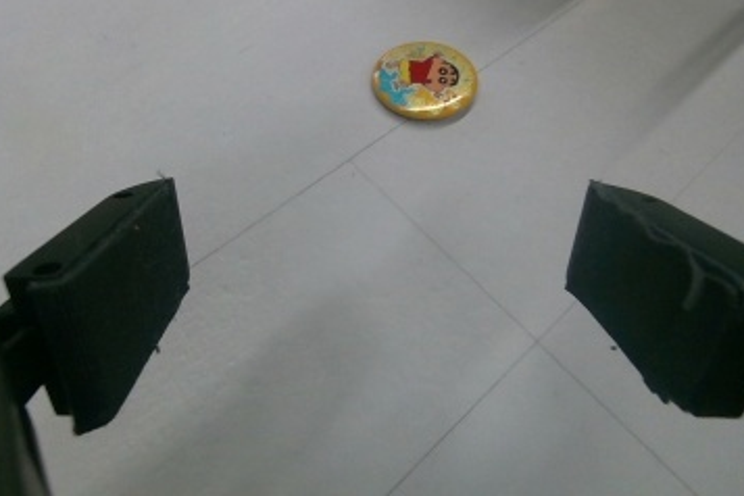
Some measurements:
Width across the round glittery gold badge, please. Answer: My estimate is 1.7 inches.
